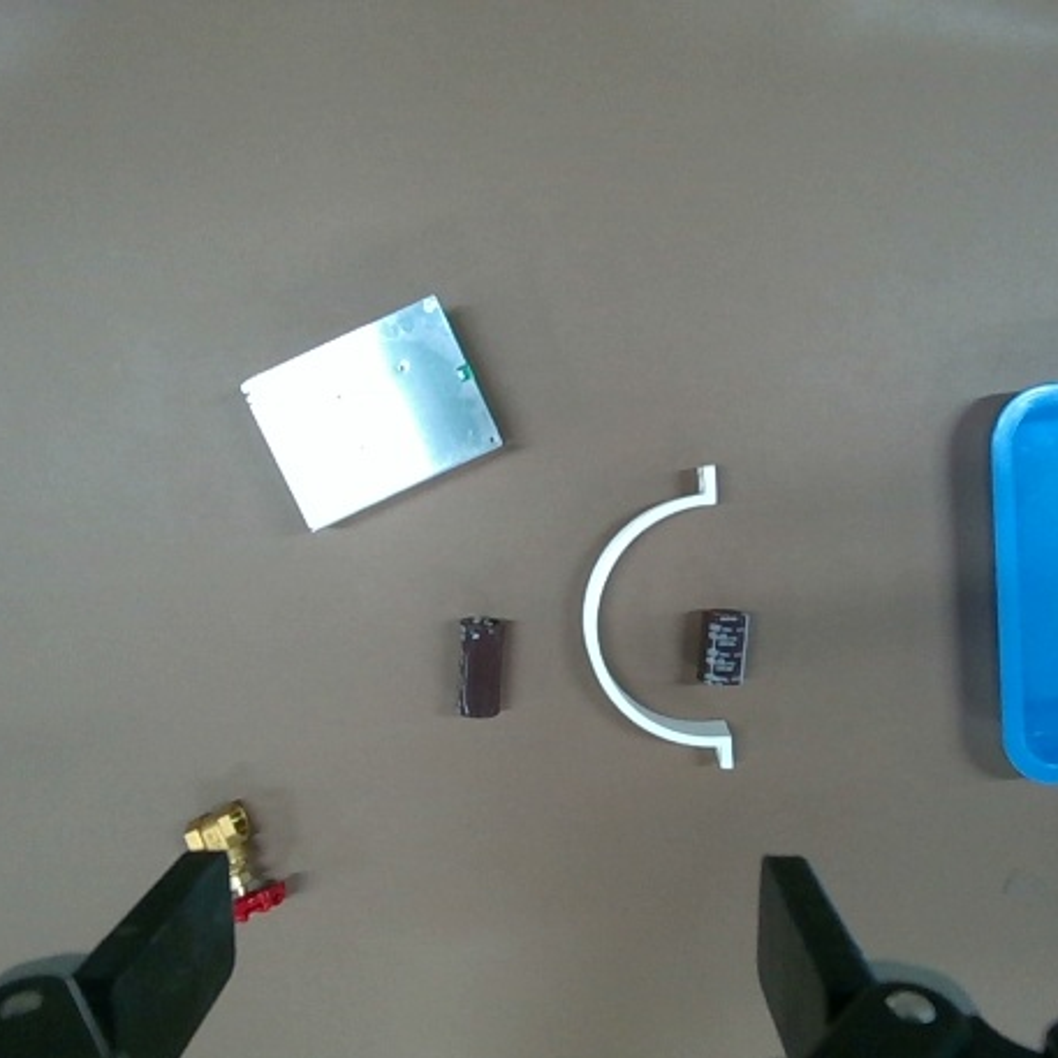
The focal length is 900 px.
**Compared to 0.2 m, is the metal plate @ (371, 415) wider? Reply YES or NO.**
NO

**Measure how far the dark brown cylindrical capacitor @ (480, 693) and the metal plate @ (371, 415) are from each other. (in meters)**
0.188

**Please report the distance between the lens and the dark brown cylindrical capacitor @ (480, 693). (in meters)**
0.580

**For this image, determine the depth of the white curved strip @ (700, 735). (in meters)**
0.593

